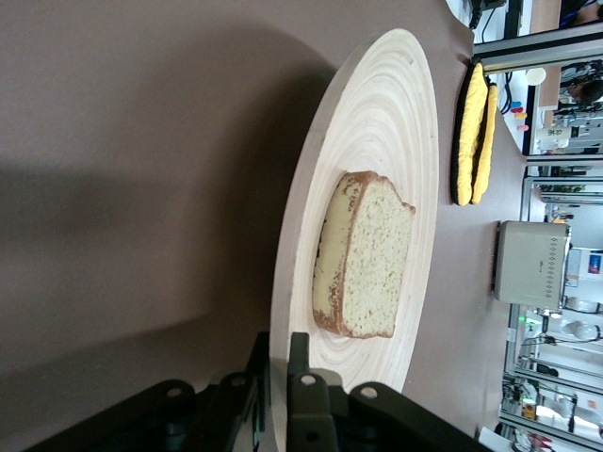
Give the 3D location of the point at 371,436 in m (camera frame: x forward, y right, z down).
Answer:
(0.106, 0.020, 0.061)

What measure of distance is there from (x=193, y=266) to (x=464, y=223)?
63.2 centimetres

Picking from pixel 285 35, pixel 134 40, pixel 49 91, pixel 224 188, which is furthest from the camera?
pixel 285 35

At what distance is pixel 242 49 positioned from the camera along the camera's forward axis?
197mm

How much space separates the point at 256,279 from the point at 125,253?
8.5cm

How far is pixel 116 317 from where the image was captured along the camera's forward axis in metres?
0.153

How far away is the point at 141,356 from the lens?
163 millimetres

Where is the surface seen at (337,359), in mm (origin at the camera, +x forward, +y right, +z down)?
(250, 23, 89)

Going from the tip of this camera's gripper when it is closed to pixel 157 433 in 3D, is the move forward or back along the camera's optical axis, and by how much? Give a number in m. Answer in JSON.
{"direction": "back", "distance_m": 0.064}

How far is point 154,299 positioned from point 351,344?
0.514ft

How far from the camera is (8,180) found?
11.9 cm

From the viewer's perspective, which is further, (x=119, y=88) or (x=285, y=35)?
(x=285, y=35)

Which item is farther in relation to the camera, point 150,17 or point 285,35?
point 285,35

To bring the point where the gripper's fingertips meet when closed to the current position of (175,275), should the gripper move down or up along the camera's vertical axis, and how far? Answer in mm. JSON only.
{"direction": "up", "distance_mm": 41}

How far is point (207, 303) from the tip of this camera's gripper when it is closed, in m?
0.054

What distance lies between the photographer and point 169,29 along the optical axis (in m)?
0.161

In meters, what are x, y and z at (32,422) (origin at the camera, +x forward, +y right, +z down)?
(0.131, -0.098, 0.069)

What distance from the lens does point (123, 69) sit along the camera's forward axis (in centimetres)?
14.7

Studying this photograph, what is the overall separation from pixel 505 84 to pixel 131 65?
115.9cm

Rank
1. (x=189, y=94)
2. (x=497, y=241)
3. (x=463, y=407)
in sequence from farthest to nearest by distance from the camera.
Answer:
(x=497, y=241), (x=463, y=407), (x=189, y=94)

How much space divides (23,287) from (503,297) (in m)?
1.201

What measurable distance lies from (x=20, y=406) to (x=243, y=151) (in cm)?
14.6

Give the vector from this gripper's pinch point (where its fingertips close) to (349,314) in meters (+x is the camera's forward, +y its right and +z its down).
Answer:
(0.049, 0.036, -0.013)

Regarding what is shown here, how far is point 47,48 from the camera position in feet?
0.410

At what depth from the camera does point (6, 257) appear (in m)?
0.120

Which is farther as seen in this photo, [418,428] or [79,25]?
[79,25]

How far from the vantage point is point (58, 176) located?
131 millimetres
